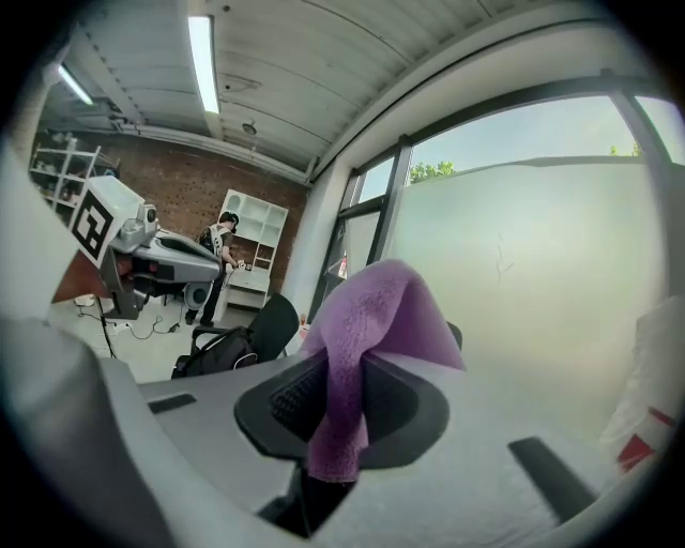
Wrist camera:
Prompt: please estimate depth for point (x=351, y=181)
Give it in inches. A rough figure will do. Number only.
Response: 79

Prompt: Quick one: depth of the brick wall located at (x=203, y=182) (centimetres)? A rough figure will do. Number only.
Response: 201

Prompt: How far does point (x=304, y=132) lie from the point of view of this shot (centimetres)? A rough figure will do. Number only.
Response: 180

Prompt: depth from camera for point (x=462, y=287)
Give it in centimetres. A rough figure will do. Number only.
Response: 71

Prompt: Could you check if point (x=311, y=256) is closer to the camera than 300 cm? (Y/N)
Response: Y.

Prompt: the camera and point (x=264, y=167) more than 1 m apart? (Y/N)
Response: Y.

